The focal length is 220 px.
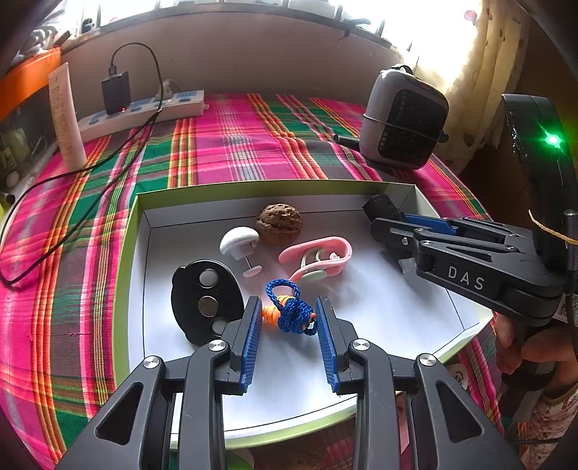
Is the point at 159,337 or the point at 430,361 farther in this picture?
the point at 159,337

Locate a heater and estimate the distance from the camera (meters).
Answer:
[403, 119], 0.210 meters

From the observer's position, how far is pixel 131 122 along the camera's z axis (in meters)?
0.24

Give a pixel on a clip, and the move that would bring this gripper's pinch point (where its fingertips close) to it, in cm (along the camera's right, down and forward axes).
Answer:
(318,256), offset (1.9, -2.8, 1.2)

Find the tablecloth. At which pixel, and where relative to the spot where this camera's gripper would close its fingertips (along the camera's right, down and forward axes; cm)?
(224, 144), offset (-7.4, -15.1, 10.0)

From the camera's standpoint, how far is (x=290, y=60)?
14.84 inches

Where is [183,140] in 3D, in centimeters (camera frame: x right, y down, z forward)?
(-12.8, -12.8, 22.7)

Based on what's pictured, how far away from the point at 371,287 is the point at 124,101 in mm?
429

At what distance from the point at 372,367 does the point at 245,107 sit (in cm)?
39.1

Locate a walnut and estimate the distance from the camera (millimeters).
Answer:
(279, 224), 141 millimeters

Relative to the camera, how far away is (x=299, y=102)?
0.38 meters

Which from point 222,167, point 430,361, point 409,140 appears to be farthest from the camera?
point 409,140

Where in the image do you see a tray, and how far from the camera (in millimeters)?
(137, 231), 120 millimeters

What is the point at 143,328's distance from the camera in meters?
0.10

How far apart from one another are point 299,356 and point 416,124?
0.28 meters

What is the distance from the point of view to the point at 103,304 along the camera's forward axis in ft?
0.35

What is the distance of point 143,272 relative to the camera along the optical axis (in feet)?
0.40

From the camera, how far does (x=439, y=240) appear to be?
0.10 m

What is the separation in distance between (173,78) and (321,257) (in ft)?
1.56

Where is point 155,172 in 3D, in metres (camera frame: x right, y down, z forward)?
(-0.134, -0.074, 0.187)

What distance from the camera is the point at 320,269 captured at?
0.448 ft

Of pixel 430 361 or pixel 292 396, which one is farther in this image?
pixel 292 396
